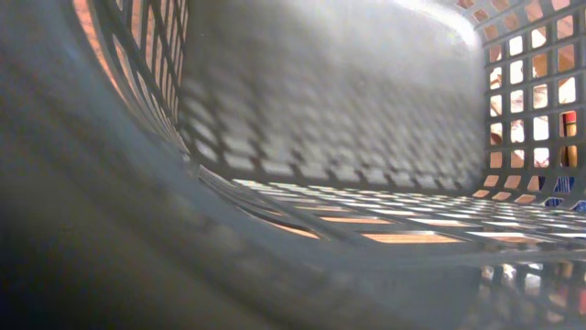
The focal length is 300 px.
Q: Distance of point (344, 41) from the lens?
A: 310 mm.
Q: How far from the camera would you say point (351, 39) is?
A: 313 mm.
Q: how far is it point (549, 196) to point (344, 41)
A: 266 mm.
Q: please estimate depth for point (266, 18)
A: 277 mm.
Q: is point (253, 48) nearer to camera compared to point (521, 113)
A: Yes.
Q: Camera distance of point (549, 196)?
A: 304 mm.
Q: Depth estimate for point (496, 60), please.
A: 378 mm.
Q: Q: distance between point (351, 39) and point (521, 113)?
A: 218 mm.
